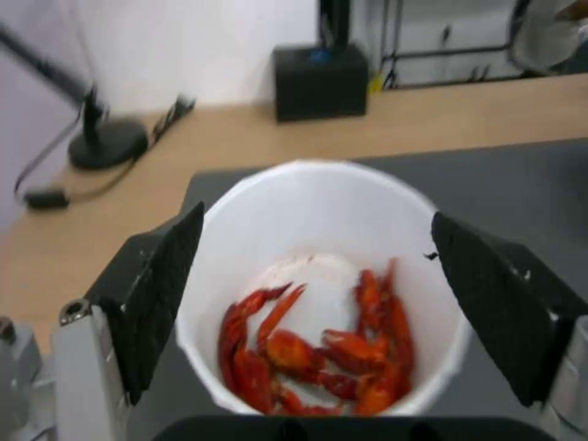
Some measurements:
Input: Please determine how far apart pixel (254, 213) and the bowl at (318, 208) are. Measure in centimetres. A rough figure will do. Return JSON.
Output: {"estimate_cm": 8}
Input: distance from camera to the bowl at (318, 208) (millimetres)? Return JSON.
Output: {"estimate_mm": 349}
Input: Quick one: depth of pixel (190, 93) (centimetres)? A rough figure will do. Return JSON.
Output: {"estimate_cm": 74}
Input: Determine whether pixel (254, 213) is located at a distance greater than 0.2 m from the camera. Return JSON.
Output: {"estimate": true}
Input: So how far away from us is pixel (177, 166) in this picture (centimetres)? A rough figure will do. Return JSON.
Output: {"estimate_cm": 57}
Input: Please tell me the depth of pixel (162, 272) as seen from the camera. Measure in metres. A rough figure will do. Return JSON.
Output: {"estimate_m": 0.10}
